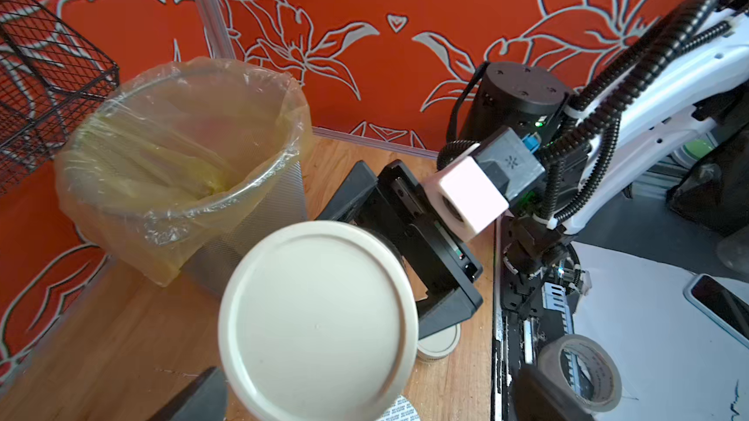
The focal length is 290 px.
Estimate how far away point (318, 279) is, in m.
0.118
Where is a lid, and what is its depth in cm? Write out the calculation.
Position in the image: (317, 324)
Edge pixels: (218, 330), (417, 330)
Apparent size = 417 - 218 = 199 px
True size ~ 8.0 cm
Depth = focal length * true size / apparent size = 290 * 8.0 / 199 = 11.7 cm
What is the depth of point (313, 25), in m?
0.670
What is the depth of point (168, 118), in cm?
43.2
